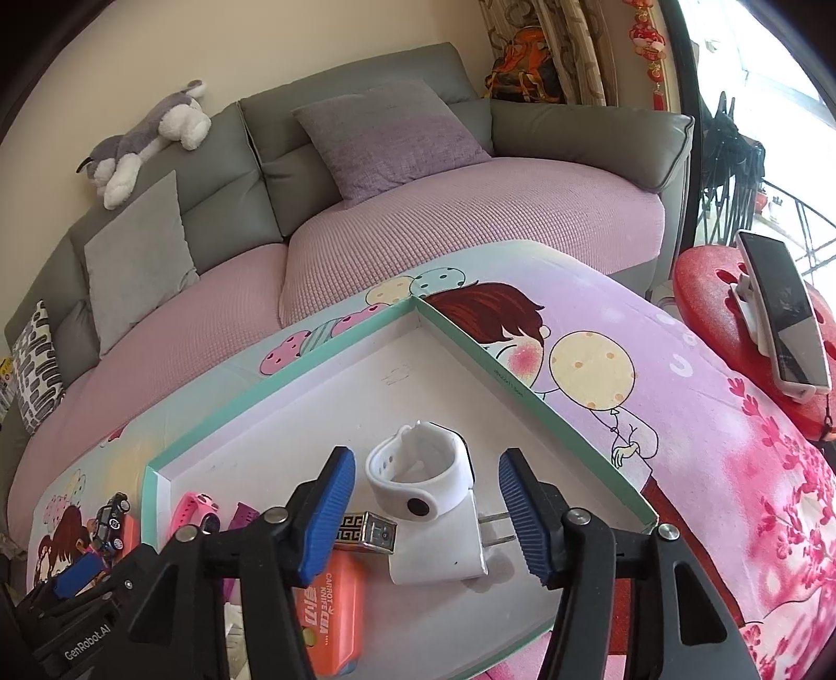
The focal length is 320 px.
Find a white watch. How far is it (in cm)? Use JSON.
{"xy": [407, 489], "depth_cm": 12.3}
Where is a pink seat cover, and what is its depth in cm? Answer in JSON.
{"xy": [581, 211], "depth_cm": 45.2}
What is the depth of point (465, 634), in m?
0.111
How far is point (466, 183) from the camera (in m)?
0.566
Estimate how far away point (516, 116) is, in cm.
73.5
